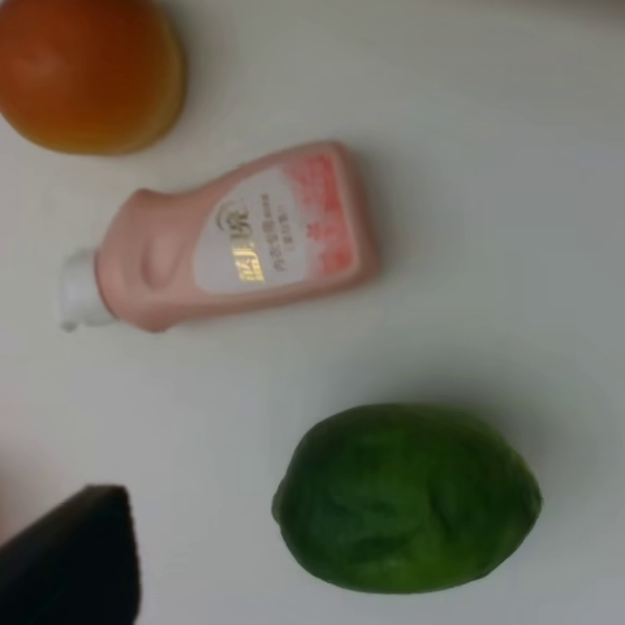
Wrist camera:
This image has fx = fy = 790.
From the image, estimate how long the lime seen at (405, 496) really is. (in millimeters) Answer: 88 mm
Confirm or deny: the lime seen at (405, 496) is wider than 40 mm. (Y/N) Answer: Y
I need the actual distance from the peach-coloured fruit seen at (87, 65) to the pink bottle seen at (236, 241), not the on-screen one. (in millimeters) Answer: 75 mm
